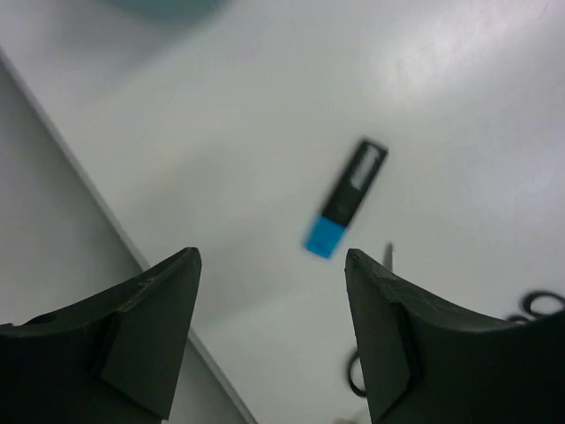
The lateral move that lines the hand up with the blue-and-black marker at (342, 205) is 5.4 centimeters right.
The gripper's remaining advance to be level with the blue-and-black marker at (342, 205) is 10.8 centimeters.
